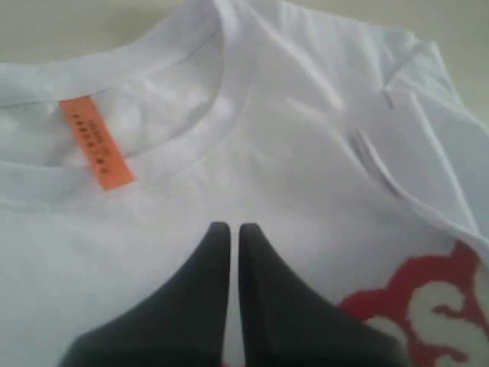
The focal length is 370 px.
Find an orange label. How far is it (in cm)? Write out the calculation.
Pixel: (96, 144)
Edges: (81, 149), (110, 133)
Span in pixels = sqrt((110 - 81)^2 + (149 - 133)^2) = 33 px
Physical span: about 1.4 cm
Depth = focal length * physical span / span in pixels = 370 * 1.4 / 33 = 15.7 cm
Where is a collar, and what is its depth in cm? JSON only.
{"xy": [191, 141], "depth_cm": 18.8}
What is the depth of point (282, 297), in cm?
7.0
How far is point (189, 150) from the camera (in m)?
0.185
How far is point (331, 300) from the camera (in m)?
0.174
